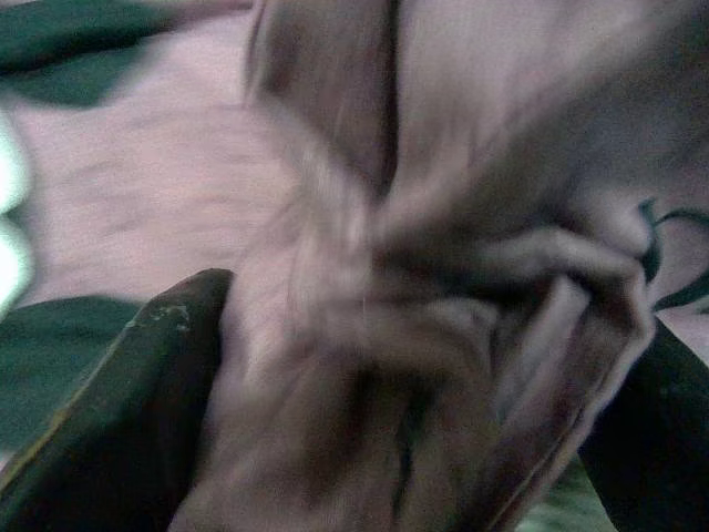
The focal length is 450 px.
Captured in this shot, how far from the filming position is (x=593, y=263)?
0.066 meters

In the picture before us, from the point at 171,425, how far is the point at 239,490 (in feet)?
0.044

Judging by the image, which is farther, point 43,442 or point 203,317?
point 203,317

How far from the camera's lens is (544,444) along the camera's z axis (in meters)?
0.065

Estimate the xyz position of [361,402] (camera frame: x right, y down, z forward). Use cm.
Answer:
(0.1, 2.1, 7.0)

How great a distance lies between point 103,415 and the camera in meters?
0.055

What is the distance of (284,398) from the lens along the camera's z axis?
7.1cm

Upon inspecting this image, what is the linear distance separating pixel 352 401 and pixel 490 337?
2.3 centimetres

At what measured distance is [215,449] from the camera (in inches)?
2.78

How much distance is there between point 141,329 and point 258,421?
0.023m

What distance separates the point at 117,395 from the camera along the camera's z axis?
0.057 m

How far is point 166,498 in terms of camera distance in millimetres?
64

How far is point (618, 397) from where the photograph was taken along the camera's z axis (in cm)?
6.3

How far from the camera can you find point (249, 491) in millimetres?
64

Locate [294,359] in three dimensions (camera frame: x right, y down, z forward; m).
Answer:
(-0.010, 0.015, 0.073)

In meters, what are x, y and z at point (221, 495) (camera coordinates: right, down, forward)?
(-0.020, 0.033, 0.065)

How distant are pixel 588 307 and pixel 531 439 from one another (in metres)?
0.021

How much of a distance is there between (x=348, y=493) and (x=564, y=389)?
3.5cm

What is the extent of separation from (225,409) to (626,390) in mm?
60
